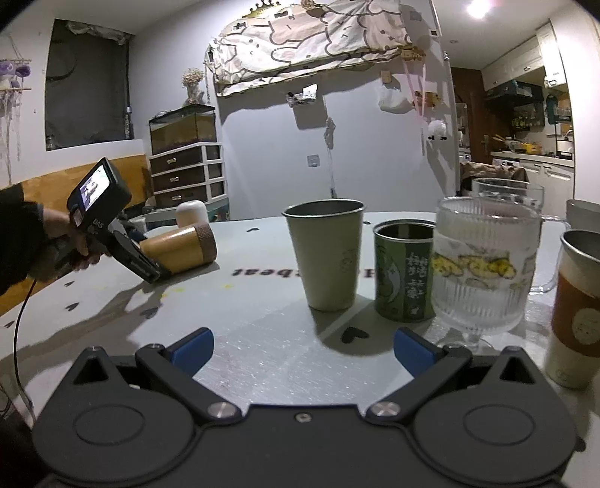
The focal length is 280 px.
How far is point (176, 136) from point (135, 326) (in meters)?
1.191

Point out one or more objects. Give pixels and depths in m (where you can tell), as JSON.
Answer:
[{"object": "steel tumbler", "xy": [326, 255], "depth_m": 0.259}, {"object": "ribbed glass mug", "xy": [484, 267]}, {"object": "green tin", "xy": [405, 270], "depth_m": 0.234}, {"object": "orange-sleeved cup", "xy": [578, 308]}]

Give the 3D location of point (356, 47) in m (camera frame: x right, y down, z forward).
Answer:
(0.220, -0.936, 0.955)

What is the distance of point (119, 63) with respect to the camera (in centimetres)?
114.9

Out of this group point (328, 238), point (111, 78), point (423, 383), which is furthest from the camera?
point (111, 78)

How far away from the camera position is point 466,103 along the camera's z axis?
2517 mm

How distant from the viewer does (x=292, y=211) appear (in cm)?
29.5

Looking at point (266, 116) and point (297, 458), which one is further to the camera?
point (266, 116)

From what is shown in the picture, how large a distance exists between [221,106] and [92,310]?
1.257 metres

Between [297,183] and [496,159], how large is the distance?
247.8 cm

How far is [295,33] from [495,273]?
138.5 cm

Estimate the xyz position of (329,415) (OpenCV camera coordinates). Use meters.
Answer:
(0.005, 0.035, 0.055)

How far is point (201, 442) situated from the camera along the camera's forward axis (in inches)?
1.78

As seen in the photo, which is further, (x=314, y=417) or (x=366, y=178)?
(x=366, y=178)

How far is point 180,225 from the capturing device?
0.487m

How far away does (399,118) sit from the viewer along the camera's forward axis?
1.077 metres

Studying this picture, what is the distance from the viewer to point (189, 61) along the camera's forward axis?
45.82 inches

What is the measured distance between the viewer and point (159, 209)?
1.265 meters
